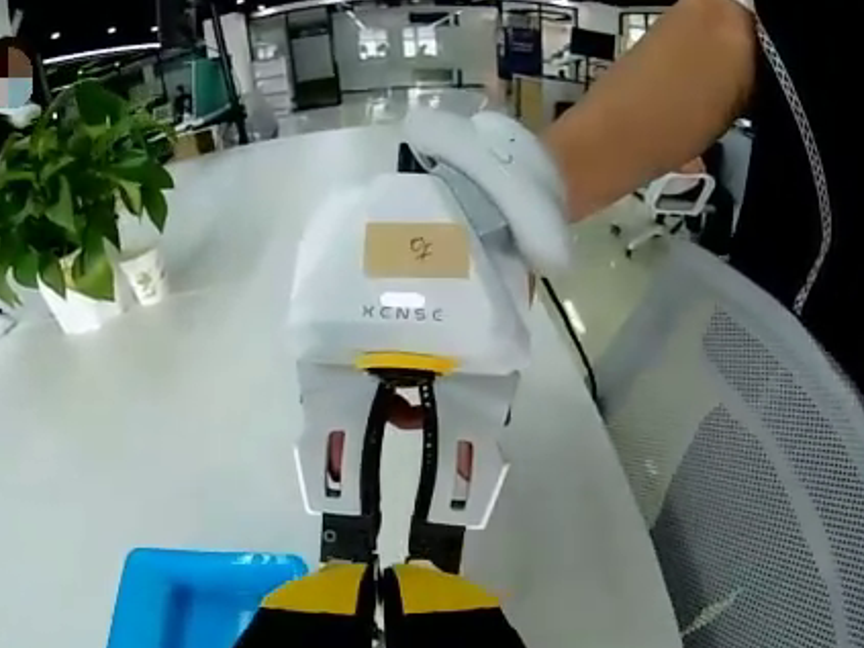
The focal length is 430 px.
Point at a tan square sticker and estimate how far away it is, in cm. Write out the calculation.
Position in the image: (429, 250)
Endpoints: (364, 250), (468, 250)
Apparent size = 468 - 364 = 104 px
True size ≈ 2.5 cm
Depth = focal length * true size / apparent size = 430 * 2.5 / 104 = 10.3 cm
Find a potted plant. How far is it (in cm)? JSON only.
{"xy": [33, 225], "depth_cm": 38.6}
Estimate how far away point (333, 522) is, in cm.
16.4
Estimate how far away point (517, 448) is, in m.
0.327
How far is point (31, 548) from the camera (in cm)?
27.4
